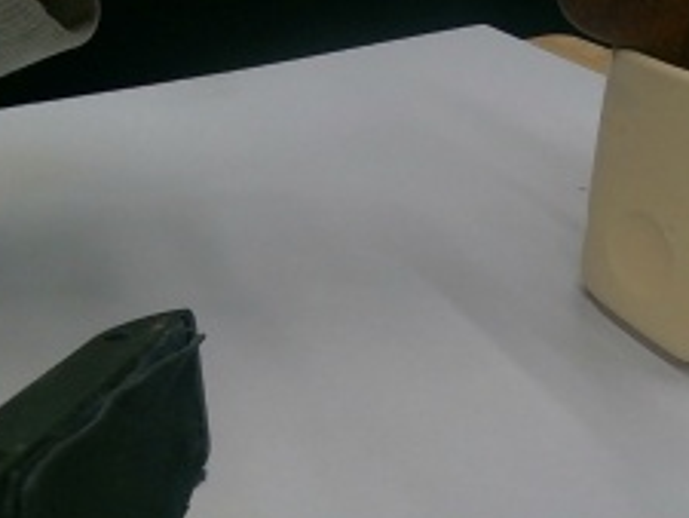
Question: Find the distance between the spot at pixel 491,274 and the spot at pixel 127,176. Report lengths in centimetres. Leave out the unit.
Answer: 22.7

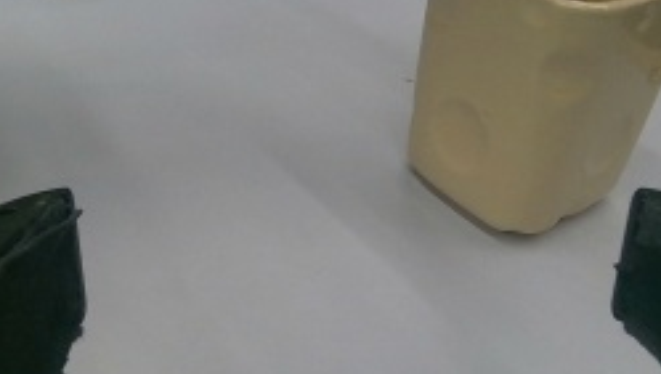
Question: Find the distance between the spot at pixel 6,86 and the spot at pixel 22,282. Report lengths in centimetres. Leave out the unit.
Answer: 33.2

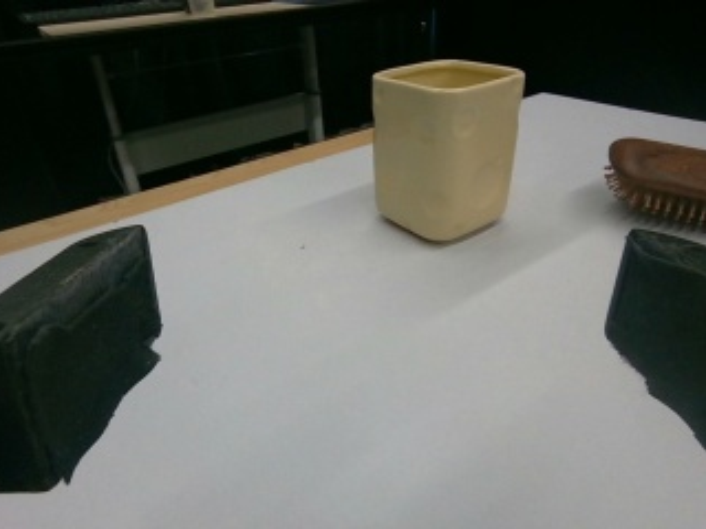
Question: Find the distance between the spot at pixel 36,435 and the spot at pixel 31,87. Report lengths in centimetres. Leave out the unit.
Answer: 172.8

